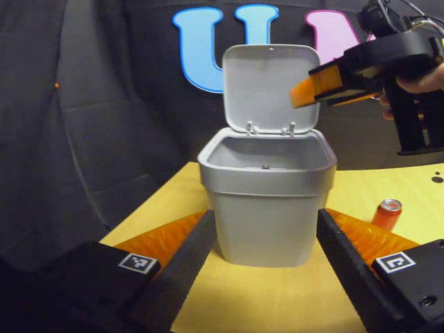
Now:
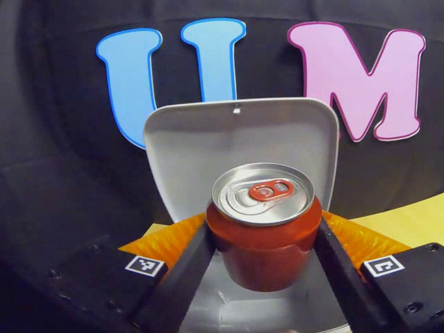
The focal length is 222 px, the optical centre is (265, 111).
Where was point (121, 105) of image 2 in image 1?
[189, 61]
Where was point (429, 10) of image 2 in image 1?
[421, 5]
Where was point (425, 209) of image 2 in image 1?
[413, 173]
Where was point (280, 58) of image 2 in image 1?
[300, 32]
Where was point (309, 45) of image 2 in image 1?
[320, 26]
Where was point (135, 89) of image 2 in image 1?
[201, 48]
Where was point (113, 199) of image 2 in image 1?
[163, 133]
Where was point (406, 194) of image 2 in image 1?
[396, 153]
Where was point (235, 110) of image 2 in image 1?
[268, 51]
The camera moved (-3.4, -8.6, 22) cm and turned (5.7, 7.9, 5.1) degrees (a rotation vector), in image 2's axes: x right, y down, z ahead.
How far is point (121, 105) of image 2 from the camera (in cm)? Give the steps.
In image 1: (189, 61)
Lens distortion: too large to triangulate
Depth by eye ~ 41.1 cm
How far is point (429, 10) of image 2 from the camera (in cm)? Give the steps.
In image 1: (421, 5)
Lens distortion: too large to triangulate
Depth by eye ~ 42.4 cm
